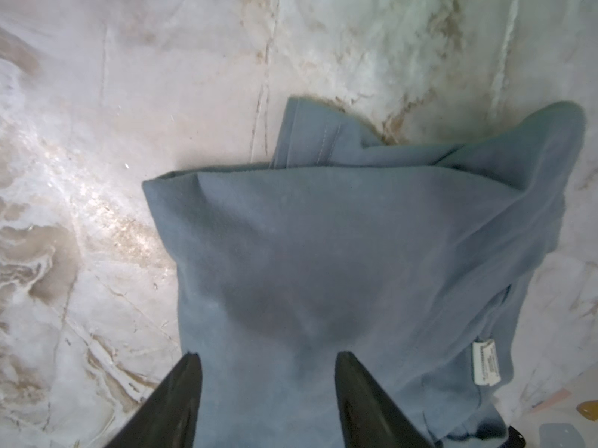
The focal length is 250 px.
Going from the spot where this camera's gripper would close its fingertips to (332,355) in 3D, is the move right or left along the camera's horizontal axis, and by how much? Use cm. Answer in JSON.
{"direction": "right", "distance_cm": 3.1}

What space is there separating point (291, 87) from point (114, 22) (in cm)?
8.2

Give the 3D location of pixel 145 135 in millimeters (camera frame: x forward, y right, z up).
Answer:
(115, -75, 40)

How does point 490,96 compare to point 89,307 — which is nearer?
point 89,307

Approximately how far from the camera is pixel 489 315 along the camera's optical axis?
0.188 meters

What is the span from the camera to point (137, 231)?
0.412 feet

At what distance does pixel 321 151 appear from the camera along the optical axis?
0.134 meters

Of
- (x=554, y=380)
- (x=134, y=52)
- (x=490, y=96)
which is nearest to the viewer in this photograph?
(x=134, y=52)

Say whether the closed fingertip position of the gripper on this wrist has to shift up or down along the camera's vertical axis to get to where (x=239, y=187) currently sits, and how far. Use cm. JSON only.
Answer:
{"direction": "up", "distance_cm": 6.7}

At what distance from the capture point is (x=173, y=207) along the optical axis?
0.386 ft

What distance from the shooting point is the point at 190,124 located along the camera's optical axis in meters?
0.118

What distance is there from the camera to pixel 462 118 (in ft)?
0.502

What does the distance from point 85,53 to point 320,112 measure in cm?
11.0

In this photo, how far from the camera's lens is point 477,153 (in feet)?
0.489

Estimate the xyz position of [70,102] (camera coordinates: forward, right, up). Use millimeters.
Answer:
(103, -105, 52)

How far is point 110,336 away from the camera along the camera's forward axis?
138mm

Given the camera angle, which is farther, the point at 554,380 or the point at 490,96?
the point at 554,380

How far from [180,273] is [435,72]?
17.0 centimetres

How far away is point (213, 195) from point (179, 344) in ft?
0.307

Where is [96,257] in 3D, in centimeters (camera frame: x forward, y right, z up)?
(12.4, -11.0, -1.7)

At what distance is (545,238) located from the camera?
0.180m

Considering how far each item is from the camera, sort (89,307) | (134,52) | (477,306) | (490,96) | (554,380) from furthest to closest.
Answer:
1. (554,380)
2. (477,306)
3. (490,96)
4. (89,307)
5. (134,52)

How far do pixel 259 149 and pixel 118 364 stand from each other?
0.492 feet

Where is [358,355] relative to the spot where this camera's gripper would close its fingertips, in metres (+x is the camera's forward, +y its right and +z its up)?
(0.076, 0.048, -0.030)

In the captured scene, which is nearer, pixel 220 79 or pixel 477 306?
pixel 220 79

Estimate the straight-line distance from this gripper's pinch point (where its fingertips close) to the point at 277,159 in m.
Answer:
0.090

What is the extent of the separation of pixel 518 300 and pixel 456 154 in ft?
0.407
